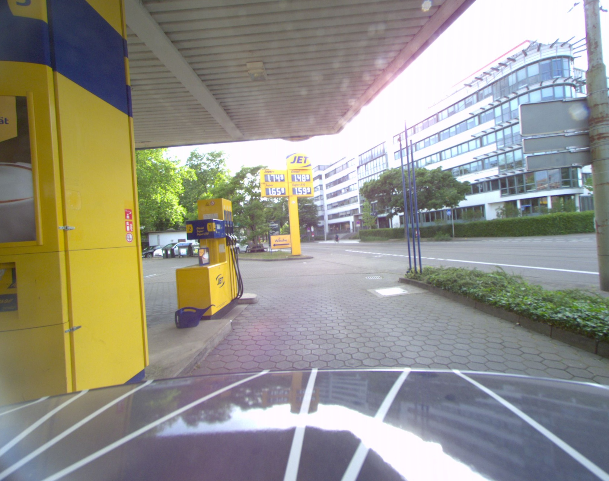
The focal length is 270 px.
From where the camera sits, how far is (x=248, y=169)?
26.7 metres

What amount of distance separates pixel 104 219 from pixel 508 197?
4163 centimetres

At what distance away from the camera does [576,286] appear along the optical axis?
7.43m

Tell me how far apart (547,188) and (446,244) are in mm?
17130

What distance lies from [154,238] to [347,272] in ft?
105

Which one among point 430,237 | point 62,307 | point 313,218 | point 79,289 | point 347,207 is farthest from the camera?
point 347,207

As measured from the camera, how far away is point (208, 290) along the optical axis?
4.82 m

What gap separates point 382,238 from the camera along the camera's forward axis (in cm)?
3913

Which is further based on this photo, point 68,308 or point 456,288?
point 456,288

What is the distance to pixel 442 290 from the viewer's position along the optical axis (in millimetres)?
6227

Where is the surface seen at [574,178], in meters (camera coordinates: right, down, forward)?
(30.31, -6.91, 29.30)

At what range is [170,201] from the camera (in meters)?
36.6

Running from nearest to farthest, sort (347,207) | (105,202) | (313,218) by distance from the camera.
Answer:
1. (105,202)
2. (313,218)
3. (347,207)

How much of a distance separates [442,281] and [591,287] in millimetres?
4346

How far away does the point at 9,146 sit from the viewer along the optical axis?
6.05ft

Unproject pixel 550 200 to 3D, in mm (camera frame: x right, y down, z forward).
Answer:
(27929, -4570, 29823)

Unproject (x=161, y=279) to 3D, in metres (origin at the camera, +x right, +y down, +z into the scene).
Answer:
(-7.11, 1.92, 14.14)

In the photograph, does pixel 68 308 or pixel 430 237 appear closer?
pixel 68 308

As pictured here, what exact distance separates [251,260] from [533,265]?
16317 millimetres

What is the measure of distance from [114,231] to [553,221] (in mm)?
31430

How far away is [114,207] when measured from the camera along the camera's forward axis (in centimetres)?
260

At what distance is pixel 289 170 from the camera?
2068cm

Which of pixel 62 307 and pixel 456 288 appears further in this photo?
pixel 456 288
